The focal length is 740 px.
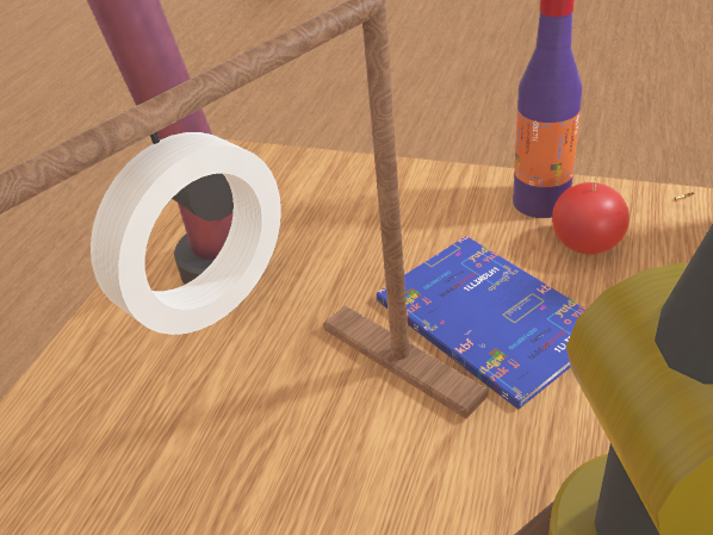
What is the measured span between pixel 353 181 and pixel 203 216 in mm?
244

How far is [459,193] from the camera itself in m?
0.83

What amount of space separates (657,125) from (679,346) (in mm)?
2247

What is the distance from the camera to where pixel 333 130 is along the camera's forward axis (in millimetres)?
2548

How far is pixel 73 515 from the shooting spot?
1.853 feet

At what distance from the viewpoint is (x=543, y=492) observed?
54.5 cm

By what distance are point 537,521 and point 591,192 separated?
31.6cm

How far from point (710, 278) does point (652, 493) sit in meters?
0.10

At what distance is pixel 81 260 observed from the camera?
83.71 inches

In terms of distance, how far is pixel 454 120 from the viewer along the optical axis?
2523mm

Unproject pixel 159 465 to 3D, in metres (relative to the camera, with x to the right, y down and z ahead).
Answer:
(-0.156, 0.156, 0.592)

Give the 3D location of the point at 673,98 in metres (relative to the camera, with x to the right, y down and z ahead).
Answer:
(1.070, -0.573, 2.505)

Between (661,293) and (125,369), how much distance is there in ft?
1.54

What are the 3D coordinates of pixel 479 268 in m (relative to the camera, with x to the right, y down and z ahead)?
(0.118, 0.001, 0.716)

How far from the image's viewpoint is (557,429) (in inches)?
22.99

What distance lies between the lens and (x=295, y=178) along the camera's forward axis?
88.2cm

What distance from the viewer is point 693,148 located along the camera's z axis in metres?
2.27
